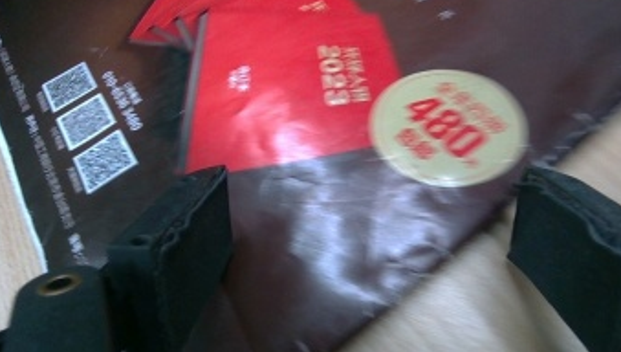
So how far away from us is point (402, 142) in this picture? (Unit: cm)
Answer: 11.4 cm.
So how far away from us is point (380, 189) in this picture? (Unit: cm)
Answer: 10.8 cm.
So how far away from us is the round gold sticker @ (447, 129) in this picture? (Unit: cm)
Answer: 11.3 cm.
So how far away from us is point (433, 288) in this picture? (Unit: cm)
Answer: 10.0 cm.
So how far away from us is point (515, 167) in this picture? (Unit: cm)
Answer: 10.5 cm.
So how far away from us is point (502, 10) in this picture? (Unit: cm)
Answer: 13.1 cm.
